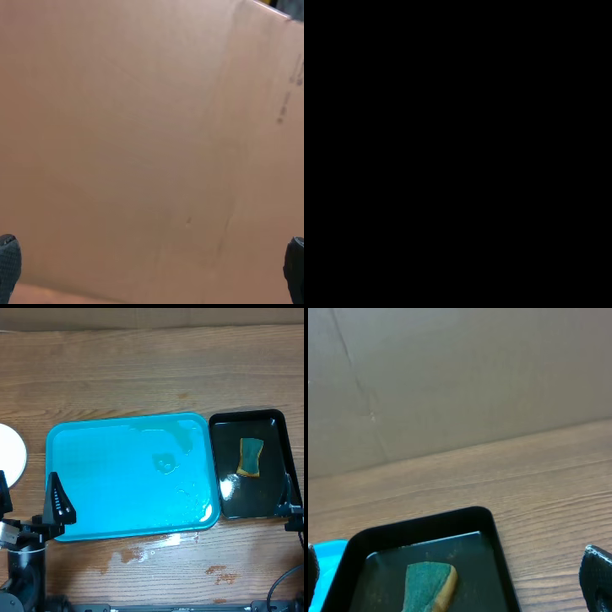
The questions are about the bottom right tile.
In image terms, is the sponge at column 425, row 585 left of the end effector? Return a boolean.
True

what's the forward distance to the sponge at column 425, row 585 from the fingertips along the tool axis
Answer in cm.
12.7

